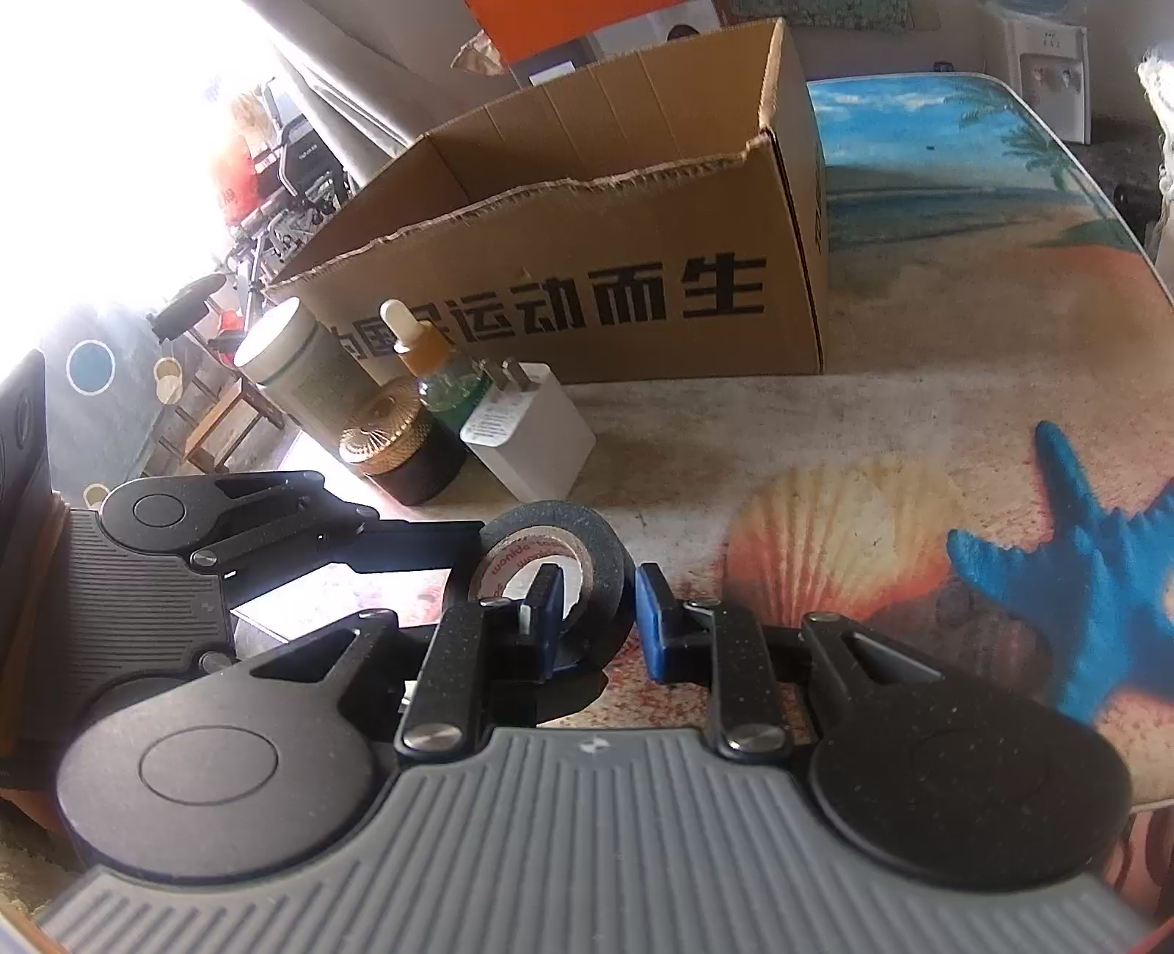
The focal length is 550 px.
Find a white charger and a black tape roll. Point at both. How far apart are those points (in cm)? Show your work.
White charger: pixel (527, 432), depth ≈ 22.5 cm
Black tape roll: pixel (548, 528), depth ≈ 16.9 cm
Gap across the image ≈ 3.4 cm
Depth gap = 22.5 − 16.9 = 5.6 cm
Distance = √(gap across the image² + depth gap²) = √(3.4² + 5.6²) = 6.6 cm
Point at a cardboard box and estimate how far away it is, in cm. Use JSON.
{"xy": [621, 220], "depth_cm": 18.9}
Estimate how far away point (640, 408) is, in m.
0.27
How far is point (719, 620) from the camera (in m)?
0.09
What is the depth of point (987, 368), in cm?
19.9
